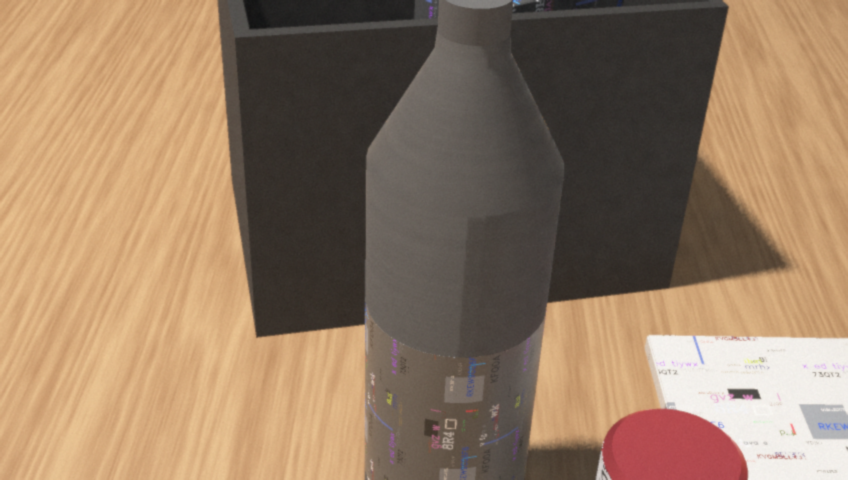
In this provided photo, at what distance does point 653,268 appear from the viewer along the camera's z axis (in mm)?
777

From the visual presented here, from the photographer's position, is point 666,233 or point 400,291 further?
point 666,233

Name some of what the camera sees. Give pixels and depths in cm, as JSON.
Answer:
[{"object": "bottle", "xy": [458, 259], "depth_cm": 46.0}]

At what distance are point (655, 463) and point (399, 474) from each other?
0.13 m

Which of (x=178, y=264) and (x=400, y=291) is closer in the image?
(x=400, y=291)

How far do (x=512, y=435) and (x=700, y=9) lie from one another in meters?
0.29

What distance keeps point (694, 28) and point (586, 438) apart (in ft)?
0.86

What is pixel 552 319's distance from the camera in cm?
75.9

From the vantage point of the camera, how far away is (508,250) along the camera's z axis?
1.515 ft

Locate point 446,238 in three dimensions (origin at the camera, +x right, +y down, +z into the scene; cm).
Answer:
(0.9, -0.1, 45.4)

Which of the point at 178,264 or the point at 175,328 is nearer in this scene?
the point at 175,328

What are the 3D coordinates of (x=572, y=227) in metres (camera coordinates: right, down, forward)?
(0.101, -0.009, 0.738)

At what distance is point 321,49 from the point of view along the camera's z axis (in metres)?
0.62

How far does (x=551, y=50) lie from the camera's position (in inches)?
25.77

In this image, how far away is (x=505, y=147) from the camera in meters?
0.45

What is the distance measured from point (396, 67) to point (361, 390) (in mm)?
207

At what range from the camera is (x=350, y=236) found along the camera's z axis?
70.1 centimetres

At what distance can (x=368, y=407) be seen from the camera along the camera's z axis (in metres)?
0.55
